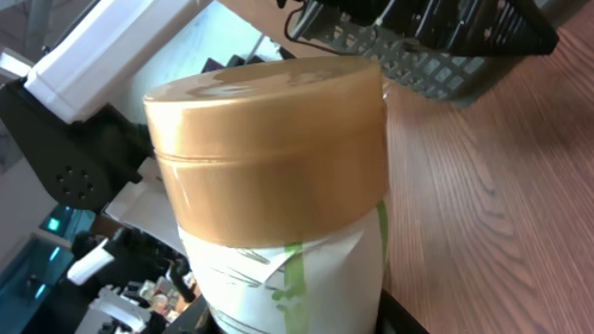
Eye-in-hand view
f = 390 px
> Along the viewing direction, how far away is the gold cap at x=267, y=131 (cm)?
Roughly 5.9 centimeters.
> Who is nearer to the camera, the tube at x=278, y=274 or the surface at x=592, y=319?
The tube at x=278, y=274.
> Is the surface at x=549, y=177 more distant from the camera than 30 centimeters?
Yes.
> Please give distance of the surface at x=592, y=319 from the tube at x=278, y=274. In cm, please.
Roughly 33.7 centimeters.
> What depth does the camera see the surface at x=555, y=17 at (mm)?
Roughly 483 millimeters.
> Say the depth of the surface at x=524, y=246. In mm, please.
Roughly 378 millimeters.
